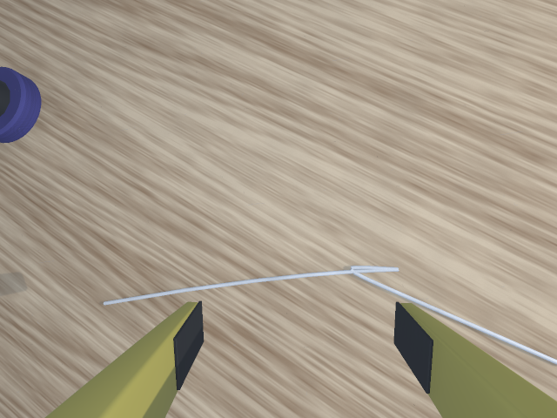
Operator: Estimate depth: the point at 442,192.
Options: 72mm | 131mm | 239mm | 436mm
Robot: 239mm
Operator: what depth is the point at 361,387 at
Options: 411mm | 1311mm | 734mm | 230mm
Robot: 230mm
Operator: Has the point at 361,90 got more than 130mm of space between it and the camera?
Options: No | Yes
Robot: Yes
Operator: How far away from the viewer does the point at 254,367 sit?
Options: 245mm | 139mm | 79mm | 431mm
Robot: 245mm
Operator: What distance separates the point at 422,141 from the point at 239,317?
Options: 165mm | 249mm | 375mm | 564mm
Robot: 249mm
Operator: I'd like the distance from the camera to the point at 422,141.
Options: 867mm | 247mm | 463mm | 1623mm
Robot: 247mm
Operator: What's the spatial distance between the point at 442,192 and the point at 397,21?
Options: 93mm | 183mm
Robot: 183mm
